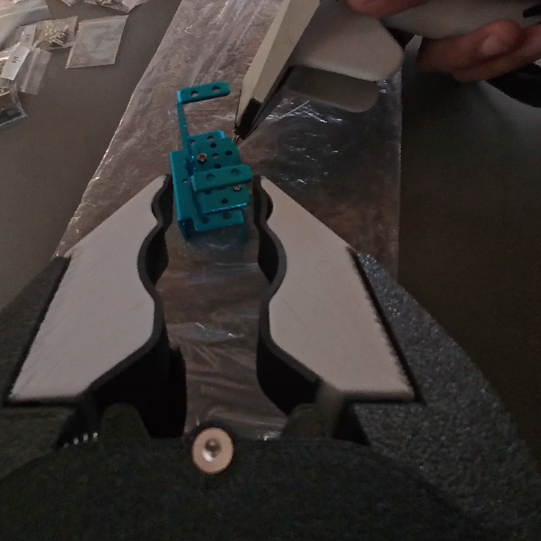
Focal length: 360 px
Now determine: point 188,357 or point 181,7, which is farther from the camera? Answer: Point 181,7
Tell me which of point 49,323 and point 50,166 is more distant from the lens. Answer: Point 50,166
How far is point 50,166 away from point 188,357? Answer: 14.9 cm
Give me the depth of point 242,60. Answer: 24.0 cm
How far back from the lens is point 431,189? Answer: 20.6 cm
